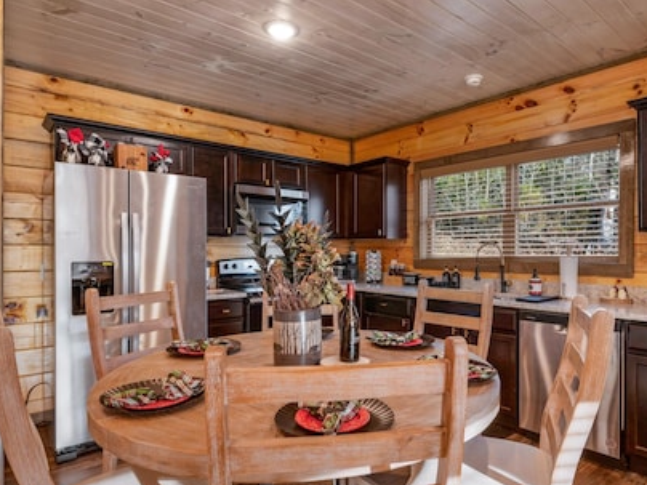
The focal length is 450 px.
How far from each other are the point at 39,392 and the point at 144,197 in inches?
67.1

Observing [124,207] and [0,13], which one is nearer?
[0,13]

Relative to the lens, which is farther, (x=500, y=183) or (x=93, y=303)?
(x=500, y=183)

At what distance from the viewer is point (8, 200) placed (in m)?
3.44

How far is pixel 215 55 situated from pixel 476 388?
283cm

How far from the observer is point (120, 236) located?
10.2ft

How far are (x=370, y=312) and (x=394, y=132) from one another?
2.01m

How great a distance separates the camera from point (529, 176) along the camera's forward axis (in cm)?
365

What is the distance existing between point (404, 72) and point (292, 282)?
247 cm

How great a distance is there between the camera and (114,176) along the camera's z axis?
310cm

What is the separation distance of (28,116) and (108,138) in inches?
22.8

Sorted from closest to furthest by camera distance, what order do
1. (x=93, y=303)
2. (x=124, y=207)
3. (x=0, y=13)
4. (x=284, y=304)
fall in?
(x=284, y=304) < (x=93, y=303) < (x=0, y=13) < (x=124, y=207)

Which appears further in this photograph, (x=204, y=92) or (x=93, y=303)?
(x=204, y=92)

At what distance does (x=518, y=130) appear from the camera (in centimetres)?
370

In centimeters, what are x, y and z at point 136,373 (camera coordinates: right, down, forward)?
(-64, 46, 162)

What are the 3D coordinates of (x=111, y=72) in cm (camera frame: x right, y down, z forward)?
(-158, -127, 363)

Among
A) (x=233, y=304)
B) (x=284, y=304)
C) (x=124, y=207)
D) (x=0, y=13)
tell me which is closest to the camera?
(x=284, y=304)

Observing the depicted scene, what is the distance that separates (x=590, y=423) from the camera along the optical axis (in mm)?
1159

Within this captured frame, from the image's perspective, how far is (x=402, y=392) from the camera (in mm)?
779

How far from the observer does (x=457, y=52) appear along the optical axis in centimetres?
306

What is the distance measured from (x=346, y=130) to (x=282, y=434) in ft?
14.3

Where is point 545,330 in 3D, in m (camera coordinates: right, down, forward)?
(1.44, 0.57, 2.79)

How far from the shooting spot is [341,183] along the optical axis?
4.86m
